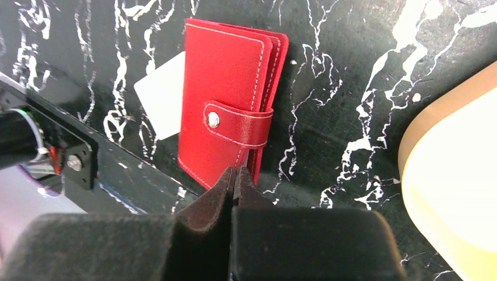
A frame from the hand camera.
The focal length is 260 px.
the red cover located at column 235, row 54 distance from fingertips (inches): 2.6
